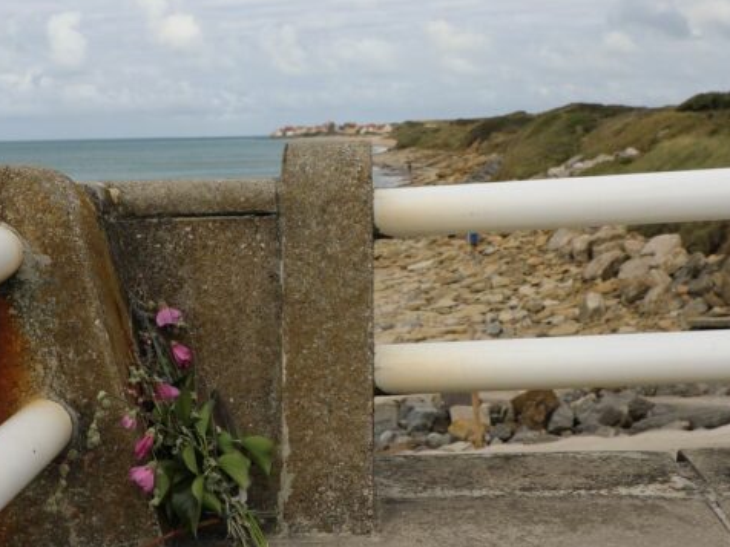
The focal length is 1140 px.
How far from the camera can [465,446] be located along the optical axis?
8.84m

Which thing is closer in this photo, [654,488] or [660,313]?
[654,488]

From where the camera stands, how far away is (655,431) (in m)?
7.88

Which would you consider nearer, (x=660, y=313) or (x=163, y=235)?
(x=163, y=235)

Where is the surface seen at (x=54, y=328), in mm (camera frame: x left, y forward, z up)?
(681, 2453, -122)

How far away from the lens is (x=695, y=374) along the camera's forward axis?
2.72m

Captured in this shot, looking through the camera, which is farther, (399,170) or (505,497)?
(399,170)

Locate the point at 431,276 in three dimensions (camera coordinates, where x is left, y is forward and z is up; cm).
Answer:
(-123, 2145, -6)

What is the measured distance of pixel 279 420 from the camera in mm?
2765

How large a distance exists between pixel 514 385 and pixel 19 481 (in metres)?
1.21

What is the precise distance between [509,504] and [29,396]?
121cm

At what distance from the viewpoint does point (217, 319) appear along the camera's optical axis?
2.82m

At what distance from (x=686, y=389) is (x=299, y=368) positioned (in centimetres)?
829

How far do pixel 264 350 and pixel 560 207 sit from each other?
788 mm

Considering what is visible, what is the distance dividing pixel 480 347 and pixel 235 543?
74 centimetres

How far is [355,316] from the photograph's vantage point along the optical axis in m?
2.68

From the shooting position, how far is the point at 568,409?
9418mm

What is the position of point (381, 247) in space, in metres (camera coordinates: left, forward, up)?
(-0.38, 27.86, 0.63)

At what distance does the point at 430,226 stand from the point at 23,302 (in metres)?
0.95

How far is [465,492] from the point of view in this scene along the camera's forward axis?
2.98 m

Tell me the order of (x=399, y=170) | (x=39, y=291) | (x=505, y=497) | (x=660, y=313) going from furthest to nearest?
1. (x=399, y=170)
2. (x=660, y=313)
3. (x=505, y=497)
4. (x=39, y=291)

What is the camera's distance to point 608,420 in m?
9.06

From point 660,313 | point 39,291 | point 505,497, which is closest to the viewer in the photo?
point 39,291
